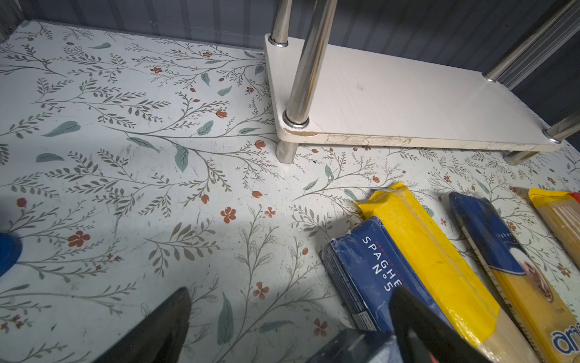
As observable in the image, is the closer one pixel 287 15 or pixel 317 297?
pixel 317 297

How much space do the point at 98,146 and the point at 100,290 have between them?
0.15m

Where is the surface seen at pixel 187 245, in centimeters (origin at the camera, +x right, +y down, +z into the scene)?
(-10.0, 5.8, 19.7)

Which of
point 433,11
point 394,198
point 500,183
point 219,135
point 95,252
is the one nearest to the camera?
point 95,252

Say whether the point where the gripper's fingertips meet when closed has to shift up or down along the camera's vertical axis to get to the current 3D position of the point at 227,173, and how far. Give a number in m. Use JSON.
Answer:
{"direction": "up", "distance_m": 0.059}

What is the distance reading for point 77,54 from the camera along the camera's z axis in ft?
0.97

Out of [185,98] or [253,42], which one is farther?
[253,42]

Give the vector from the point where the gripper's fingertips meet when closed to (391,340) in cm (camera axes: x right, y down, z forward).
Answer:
(6.1, 3.8, 2.8)

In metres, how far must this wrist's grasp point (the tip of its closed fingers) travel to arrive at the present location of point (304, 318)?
0.12

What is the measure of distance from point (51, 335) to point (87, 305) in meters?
0.02

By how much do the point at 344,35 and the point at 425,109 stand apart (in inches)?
10.98

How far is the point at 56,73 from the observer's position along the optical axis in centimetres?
26.9

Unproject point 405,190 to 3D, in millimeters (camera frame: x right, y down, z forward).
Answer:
(153, 12, 272)

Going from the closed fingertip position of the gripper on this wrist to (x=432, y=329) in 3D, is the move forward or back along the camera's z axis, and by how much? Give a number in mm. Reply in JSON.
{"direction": "back", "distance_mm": 25}

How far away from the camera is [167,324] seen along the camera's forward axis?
75 mm

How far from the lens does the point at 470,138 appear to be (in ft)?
0.95

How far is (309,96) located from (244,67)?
23.1 centimetres

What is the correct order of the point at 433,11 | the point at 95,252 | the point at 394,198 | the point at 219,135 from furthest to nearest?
the point at 433,11, the point at 219,135, the point at 394,198, the point at 95,252

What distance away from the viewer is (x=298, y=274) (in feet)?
0.68

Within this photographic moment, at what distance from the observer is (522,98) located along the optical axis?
636 millimetres

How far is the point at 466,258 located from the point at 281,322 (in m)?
0.26

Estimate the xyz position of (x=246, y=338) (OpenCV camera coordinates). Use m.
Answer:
(-0.037, 0.123, 0.169)

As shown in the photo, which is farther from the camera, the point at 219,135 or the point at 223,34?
the point at 223,34

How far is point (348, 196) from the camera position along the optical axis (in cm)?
27.1

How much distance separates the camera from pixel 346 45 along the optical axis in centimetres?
48.4

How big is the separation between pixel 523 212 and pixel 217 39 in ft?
2.06

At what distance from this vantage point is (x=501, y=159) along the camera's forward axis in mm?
402
